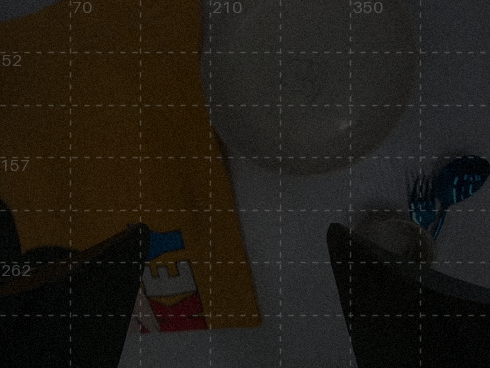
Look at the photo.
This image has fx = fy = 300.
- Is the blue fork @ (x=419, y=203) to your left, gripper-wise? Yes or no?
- no
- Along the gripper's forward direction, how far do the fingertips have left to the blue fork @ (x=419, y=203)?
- Along the gripper's pointing direction, the blue fork @ (x=419, y=203) lies ahead of the fingertips by 102 mm.
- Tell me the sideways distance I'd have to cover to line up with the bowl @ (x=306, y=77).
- To be in line with the bowl @ (x=306, y=77), the fingertips should slide 67 mm right.
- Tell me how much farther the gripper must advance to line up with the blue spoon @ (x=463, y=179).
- The along-axis distance from the fingertips to the blue spoon @ (x=463, y=179) works out to 106 mm.
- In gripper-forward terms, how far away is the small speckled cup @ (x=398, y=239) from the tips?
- Projected onto the approach axis, the distance from the fingertips to the small speckled cup @ (x=398, y=239) comes to 79 mm.
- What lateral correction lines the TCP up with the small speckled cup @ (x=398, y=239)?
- Laterally, the small speckled cup @ (x=398, y=239) lies away from the gripper tips by 167 mm right.
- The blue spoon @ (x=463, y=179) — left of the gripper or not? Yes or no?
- no
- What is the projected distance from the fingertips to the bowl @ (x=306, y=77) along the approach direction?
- Looking down the gripper's axis, the fingertips are behind the bowl @ (x=306, y=77) by 202 mm.
